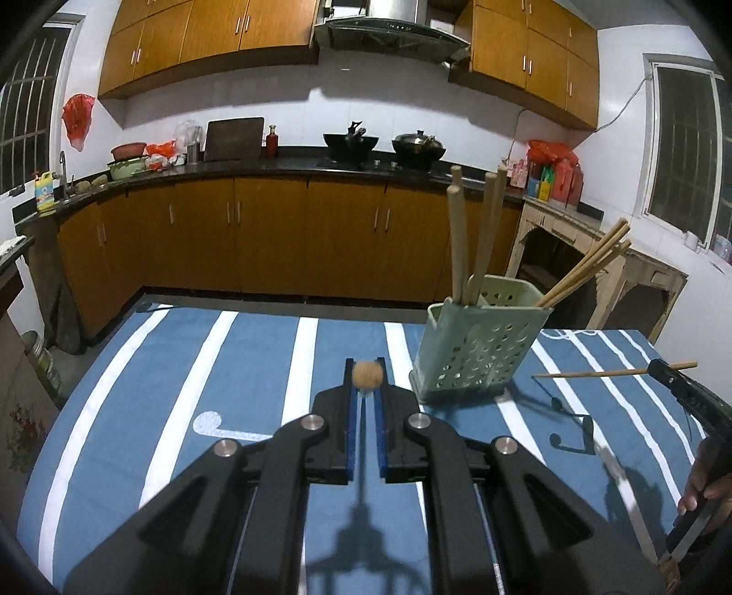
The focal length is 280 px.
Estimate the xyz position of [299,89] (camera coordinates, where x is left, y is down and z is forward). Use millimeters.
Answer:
(434, -1388, 1444)

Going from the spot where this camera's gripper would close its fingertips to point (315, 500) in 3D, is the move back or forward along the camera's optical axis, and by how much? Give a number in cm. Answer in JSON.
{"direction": "forward", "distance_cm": 6.9}

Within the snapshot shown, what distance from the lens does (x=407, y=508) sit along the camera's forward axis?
20.2 cm

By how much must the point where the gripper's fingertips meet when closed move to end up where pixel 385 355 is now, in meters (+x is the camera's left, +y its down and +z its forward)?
(-0.028, 0.044, 0.254)

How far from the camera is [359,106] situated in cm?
154.1

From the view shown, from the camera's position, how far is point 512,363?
305 millimetres

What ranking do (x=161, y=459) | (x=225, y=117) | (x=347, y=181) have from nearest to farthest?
(x=161, y=459) → (x=347, y=181) → (x=225, y=117)

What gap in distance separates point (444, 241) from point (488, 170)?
2.848 ft

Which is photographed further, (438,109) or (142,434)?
(438,109)

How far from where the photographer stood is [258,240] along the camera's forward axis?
55.03 inches

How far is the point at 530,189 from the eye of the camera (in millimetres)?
1696

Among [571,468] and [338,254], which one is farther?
[338,254]

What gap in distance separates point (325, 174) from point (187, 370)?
1.178 meters

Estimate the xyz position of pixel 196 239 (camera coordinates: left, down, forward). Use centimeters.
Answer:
(95.2, -33.5, 134.9)

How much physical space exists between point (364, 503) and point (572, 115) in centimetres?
231.3

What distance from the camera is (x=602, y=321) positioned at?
31.22 inches

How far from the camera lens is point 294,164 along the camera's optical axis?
134.4cm

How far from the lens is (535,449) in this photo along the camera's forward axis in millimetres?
255

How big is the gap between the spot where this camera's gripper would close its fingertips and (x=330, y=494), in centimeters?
16.5

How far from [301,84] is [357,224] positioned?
1102 mm

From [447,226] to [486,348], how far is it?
127.2cm

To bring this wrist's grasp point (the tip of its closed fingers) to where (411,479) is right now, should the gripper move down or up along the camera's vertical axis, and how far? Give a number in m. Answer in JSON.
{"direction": "down", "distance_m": 0.017}

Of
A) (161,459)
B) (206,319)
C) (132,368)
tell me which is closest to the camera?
(161,459)

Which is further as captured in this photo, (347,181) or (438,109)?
(438,109)

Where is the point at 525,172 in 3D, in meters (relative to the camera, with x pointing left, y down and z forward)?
(-1.197, -0.940, 1.696)

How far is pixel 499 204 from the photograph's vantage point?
16.0 cm

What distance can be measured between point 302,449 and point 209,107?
2.218m
